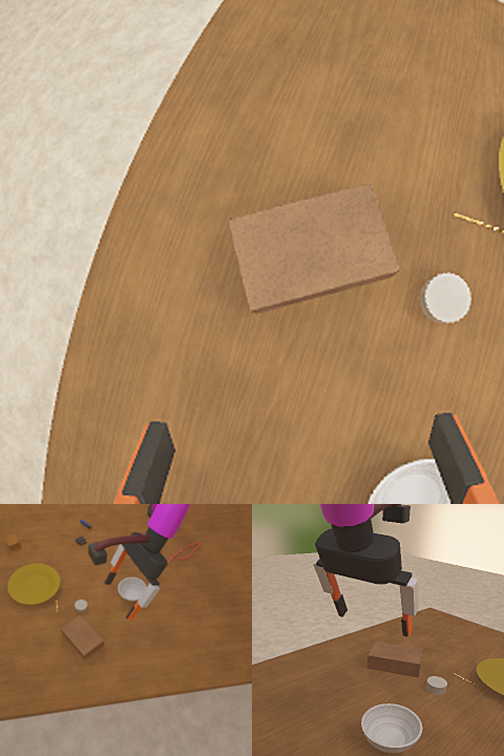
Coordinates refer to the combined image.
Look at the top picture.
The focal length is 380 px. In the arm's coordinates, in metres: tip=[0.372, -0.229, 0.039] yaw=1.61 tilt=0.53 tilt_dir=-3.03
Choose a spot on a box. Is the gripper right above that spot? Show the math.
Box: at (312, 248)
Where the gripper would land: (308, 392)
Offset right in the image ≈ 0.007 m
Offset up in the image ≈ 0.103 m
Image right, in the arm's axes = (cos(yaw), sin(yaw)) = (cos(1.61), sin(1.61)) = (-0.039, 0.999)
Image up, in the arm's axes = (-sin(yaw), cos(yaw)) = (-0.999, -0.039)
Move = offset right × image right + offset up × image up = 0.007 × (-0.039, 0.999) + 0.103 × (-0.999, -0.039) = (-0.103, 0.003) m
Goal = tip + move = (0.372, -0.229) + (-0.103, 0.003) = (0.269, -0.226) m
Distance to move = √((-0.103)² + 0.003²) = 0.103 m
Lined up (within 0.02 m)? 0.103 ≥ 0.02, so no
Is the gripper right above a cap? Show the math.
Cap: at (444, 298)
Where the gripper would land: (308, 392)
Offset right in the image ≈ 0.105 m
Offset up in the image ≈ 0.066 m
Image right, in the arm's axes = (cos(yaw), sin(yaw)) = (cos(1.61), sin(1.61)) = (-0.039, 0.999)
Image up, in the arm's axes = (-sin(yaw), cos(yaw)) = (-0.999, -0.039)
Move = offset right × image right + offset up × image up = 0.105 × (-0.039, 0.999) + 0.066 × (-0.999, -0.039) = (-0.070, 0.102) m
Goal = tip + move = (0.372, -0.229) + (-0.070, 0.102) = (0.302, -0.127) m
Distance to move = √((-0.070)² + 0.102²) = 0.124 m
Lined up (within 0.02 m)? 0.124 ≥ 0.02, so no
